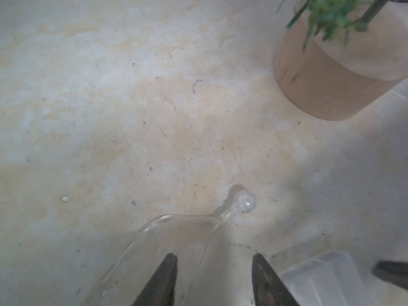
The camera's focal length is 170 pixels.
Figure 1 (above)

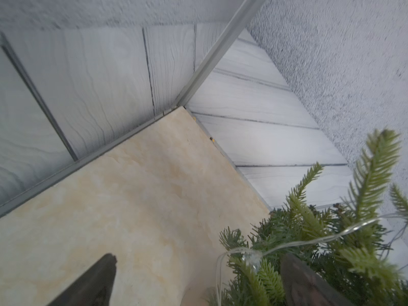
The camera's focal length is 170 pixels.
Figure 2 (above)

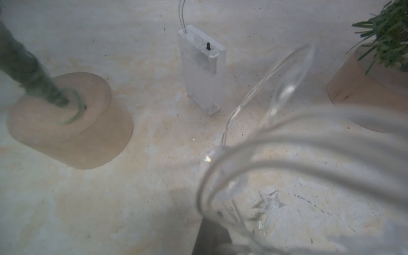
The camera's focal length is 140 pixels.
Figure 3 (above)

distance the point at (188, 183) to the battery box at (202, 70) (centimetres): 10.1
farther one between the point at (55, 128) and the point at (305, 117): point at (305, 117)
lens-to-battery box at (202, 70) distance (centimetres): 13.0
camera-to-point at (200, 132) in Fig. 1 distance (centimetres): 14.8
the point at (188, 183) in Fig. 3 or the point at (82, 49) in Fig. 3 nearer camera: point at (188, 183) in Fig. 3
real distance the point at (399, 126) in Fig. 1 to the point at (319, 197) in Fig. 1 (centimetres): 13.5
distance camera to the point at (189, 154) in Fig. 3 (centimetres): 15.4
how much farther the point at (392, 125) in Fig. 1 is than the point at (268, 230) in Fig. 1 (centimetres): 5.4
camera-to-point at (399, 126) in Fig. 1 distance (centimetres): 17.7
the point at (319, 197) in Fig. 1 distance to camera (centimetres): 13.7
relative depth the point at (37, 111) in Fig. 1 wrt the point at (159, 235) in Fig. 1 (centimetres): 2.5
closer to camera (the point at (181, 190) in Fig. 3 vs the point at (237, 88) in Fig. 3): point at (181, 190) in Fig. 3
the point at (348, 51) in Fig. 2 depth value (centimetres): 37.5
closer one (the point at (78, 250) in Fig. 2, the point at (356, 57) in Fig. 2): point at (78, 250) in Fig. 2
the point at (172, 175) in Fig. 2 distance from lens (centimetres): 39.8
